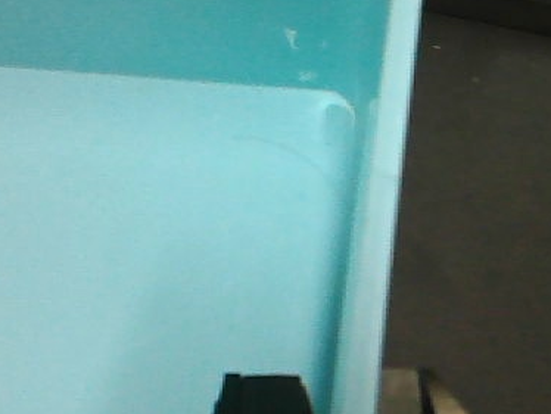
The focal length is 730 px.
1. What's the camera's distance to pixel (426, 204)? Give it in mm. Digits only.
650
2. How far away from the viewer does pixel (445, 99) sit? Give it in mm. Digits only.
757
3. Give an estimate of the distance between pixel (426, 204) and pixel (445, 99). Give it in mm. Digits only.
159
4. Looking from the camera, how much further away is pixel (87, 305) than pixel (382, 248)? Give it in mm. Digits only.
90
